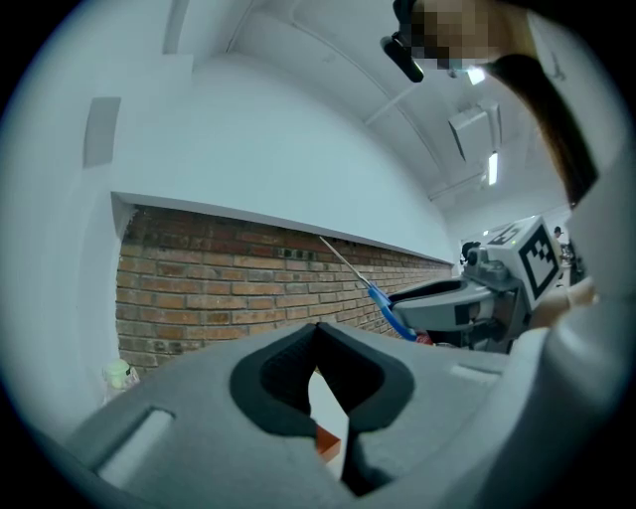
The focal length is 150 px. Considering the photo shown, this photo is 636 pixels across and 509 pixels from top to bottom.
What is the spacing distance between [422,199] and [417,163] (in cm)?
72.2

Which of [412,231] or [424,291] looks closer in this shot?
[424,291]

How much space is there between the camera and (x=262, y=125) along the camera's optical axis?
629 millimetres

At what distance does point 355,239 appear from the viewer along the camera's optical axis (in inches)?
36.15

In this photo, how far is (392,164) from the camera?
1.697 meters

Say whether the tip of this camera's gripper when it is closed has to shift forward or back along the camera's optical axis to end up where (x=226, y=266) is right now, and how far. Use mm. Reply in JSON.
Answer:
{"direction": "forward", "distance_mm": 454}

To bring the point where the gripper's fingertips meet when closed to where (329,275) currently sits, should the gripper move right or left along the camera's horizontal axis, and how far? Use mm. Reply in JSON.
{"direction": "right", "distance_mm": 58}

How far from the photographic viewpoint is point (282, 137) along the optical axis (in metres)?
0.692

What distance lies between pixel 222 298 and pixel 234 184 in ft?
1.477

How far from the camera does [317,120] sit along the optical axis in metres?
0.932

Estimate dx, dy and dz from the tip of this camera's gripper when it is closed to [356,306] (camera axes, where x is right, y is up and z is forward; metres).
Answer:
(0.244, -0.305, 0.833)

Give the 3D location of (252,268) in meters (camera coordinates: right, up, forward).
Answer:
(-0.287, -0.072, 0.628)

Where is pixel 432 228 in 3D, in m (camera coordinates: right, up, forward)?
(2.073, 0.443, 2.315)

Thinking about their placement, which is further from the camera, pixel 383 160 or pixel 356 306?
pixel 383 160

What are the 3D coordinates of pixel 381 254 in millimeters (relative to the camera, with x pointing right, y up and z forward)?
(553, -12, 1259)

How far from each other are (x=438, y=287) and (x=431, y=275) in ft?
8.790

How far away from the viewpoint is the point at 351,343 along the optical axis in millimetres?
77

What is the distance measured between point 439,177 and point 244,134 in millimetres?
3849

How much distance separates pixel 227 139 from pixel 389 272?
1468mm

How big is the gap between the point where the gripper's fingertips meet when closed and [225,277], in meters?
0.590

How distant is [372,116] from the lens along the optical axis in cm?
149.4

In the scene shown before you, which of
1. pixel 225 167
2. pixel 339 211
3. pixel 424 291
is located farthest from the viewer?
pixel 339 211

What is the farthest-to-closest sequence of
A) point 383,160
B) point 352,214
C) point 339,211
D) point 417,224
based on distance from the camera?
point 417,224
point 383,160
point 352,214
point 339,211

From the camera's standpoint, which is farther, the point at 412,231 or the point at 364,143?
the point at 412,231

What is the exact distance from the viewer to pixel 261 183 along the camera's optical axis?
1.873 ft

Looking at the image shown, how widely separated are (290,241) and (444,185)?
412.1 cm

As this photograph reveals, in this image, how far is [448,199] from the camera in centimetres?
330.2
